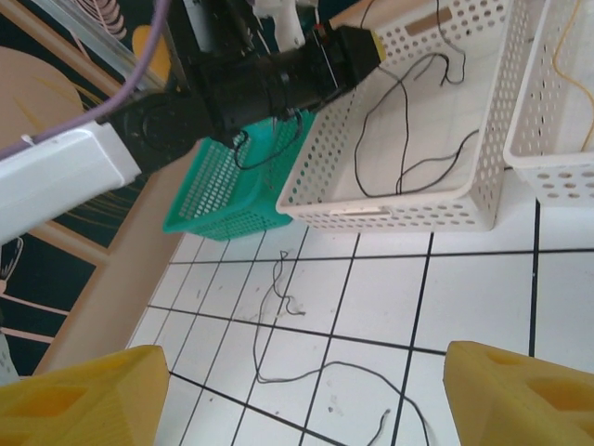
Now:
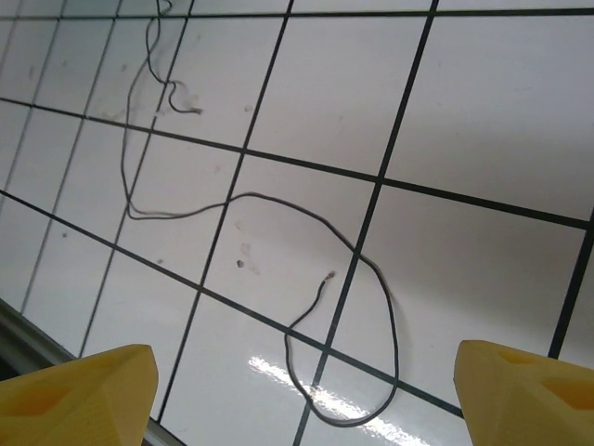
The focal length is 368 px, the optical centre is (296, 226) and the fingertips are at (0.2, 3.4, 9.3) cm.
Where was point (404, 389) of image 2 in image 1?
out of view
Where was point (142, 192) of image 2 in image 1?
[266, 366]
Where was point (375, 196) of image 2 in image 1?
[409, 358]
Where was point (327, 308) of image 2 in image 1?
[387, 434]
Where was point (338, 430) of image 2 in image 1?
out of view
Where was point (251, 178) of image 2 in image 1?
[336, 352]
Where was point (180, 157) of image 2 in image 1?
[291, 342]
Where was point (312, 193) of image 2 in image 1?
[372, 359]
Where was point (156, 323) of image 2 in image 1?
out of view
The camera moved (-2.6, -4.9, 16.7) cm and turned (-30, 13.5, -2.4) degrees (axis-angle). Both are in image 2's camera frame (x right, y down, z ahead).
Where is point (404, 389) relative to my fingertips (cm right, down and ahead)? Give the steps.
Same point in image 1: out of view, so can't triangulate
Depth by eye ≈ 18.5 cm
Right of the camera = (x − centre x) × depth ÷ focal length = (404 − 296) × 18.5 ÷ 368 = 5.4 cm
Down from the camera = (y − centre y) × depth ÷ focal length = (389 − 226) × 18.5 ÷ 368 = 8.2 cm
Offset = (right, down, depth) − fingertips = (5.4, 8.2, 18.5) − (0.2, 3.4, 9.3) = (5.2, 4.8, 9.2) cm
Between the fingers? no
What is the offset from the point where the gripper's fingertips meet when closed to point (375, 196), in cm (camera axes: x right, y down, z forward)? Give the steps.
Same point in image 1: (409, 358)
Lens distortion: small
With the camera's turn undone = (409, 358) rotated by (30, -13.5, 2.4) degrees = (313, 160)
Disparity in x = 313 − 375 = -62 px
Pixels from centre = 313 − 296 = 17 px
Depth = (focal length × move right − pixels from centre × move ahead) ÷ disparity = (368 × (-2.6) − 17 × 16.7) ÷ (-62) = (-956.8 − 283.9) ÷ (-62) = -1240.7 ÷ (-62) = 20.0 cm
Right of the camera = (x − centre x) × depth ÷ focal length = (375 − 296) × 20.0 ÷ 368 = 4.3 cm
Down from the camera = (y − centre y) × depth ÷ focal length = (196 − 226) × 20.0 ÷ 368 = -1.6 cm
Offset = (right, down, depth) − fingertips = (4.3, -1.6, 20.0) − (0.2, 3.4, 9.3) = (4.1, -5.0, 10.7) cm
Between the fingers? no
